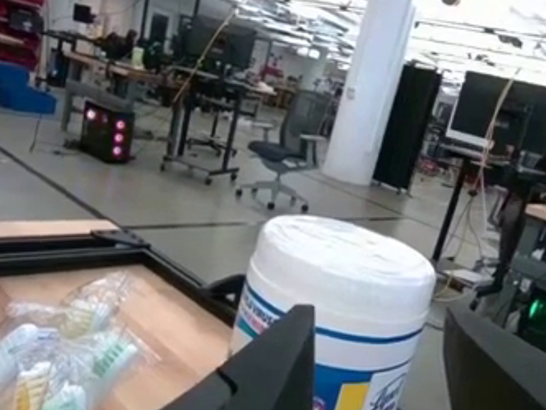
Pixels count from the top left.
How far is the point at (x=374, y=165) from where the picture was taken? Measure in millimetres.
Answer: Looks like 6179 millimetres.
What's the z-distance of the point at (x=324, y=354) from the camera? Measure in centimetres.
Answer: 26 centimetres from the camera.
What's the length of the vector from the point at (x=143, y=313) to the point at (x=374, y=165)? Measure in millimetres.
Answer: Close to 5742 millimetres.
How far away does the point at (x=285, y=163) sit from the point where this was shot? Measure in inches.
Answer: I'd estimate 199 inches.
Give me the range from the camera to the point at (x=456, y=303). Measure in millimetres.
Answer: Looks like 3516 millimetres.
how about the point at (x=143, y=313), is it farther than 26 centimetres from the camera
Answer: yes
